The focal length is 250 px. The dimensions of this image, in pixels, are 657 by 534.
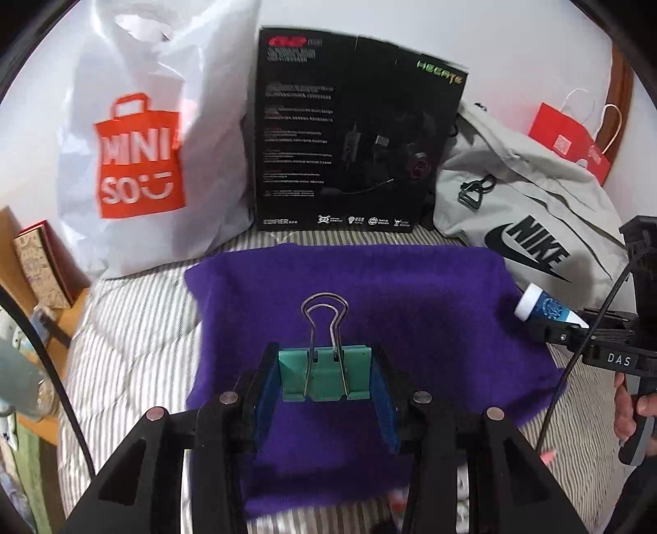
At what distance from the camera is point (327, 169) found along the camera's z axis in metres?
0.25

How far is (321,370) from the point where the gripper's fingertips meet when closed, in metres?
0.02

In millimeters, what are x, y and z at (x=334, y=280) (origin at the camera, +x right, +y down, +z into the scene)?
(9, -5, 249)

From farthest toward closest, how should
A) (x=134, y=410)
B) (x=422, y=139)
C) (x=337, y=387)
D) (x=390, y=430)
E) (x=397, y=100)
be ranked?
(x=422, y=139), (x=397, y=100), (x=134, y=410), (x=337, y=387), (x=390, y=430)

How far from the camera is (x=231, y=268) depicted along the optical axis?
0.22 metres

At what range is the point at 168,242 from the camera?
206 millimetres

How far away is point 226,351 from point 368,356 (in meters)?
0.12

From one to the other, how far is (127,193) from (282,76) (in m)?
0.16

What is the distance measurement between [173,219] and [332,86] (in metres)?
0.18

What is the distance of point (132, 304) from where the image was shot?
21.2 centimetres

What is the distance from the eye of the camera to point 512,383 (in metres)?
0.20

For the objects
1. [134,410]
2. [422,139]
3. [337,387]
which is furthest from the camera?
[422,139]

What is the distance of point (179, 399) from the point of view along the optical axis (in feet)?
0.55

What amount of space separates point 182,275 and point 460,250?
32.2 centimetres

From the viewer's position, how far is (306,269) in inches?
9.47

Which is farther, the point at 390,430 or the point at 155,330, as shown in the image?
the point at 155,330

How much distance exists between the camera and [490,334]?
234 millimetres

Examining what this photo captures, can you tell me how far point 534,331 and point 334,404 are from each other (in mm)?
186

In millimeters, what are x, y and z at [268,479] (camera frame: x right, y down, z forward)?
(-39, 135, 134)

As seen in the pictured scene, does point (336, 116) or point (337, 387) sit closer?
point (337, 387)

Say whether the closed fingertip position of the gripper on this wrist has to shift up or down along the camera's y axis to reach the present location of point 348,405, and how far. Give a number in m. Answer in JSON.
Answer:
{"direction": "down", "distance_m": 0.058}

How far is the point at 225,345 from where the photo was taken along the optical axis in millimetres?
177

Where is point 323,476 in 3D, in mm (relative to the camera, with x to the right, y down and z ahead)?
(-1, 135, 141)

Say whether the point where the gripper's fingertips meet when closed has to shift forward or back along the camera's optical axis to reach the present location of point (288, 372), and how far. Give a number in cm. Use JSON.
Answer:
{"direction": "back", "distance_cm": 2.3}

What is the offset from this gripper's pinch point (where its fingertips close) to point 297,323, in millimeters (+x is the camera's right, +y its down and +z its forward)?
(-23, -2, 89)

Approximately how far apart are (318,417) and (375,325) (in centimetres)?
10.0

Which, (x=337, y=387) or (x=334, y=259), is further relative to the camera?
(x=334, y=259)
